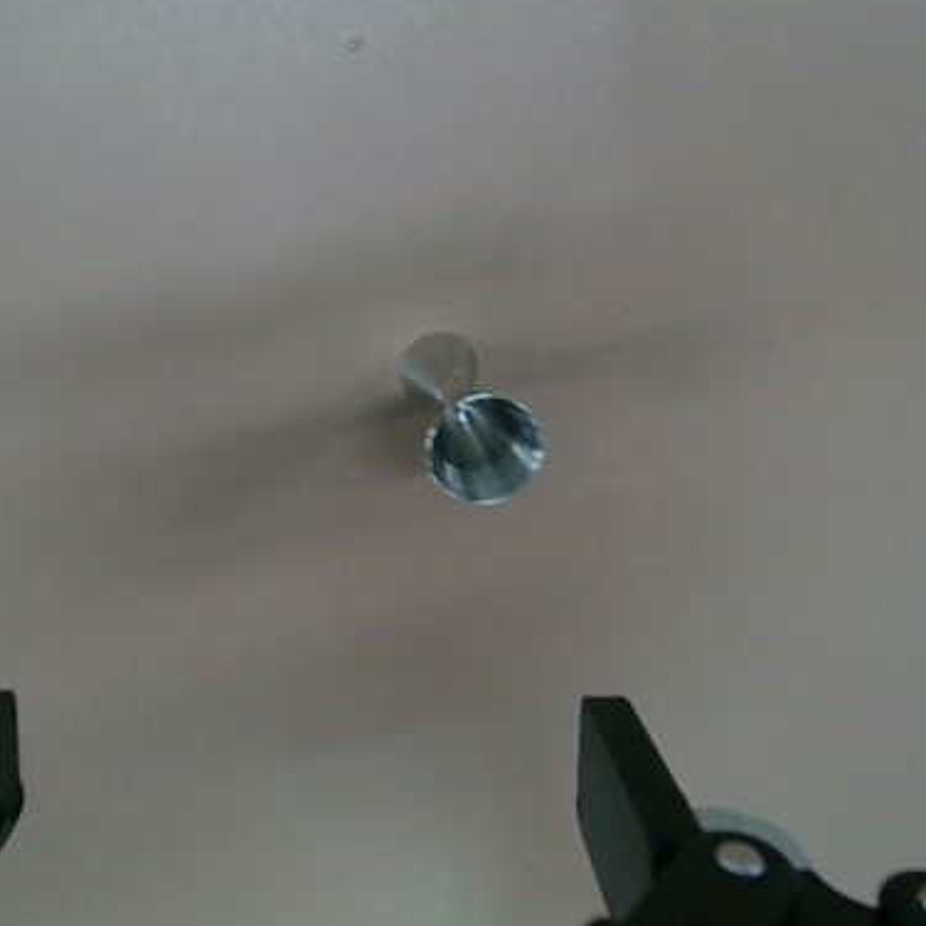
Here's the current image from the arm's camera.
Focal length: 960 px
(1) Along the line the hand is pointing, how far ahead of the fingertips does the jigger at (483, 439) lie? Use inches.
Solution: 9.3 in
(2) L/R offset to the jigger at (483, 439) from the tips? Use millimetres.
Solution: Right: 60 mm
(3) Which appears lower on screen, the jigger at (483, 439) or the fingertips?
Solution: The fingertips
